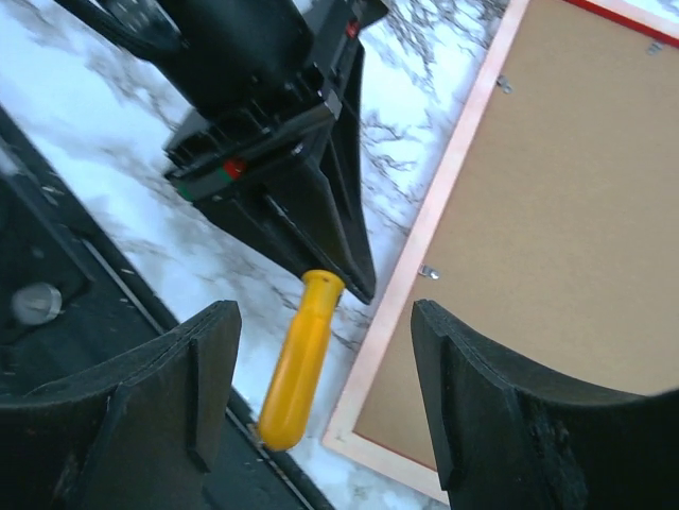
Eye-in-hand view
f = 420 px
Q: Ignore everything else; how wide is the yellow-handled screwdriver? [cm]
A: Approximately 1.6 cm
Q: Looking at this picture, how long is the yellow-handled screwdriver? [cm]
A: Approximately 7.2 cm
Q: Which of these two is further from the camera: the yellow-handled screwdriver, the small metal clip seen at (425, 270)?
A: The small metal clip
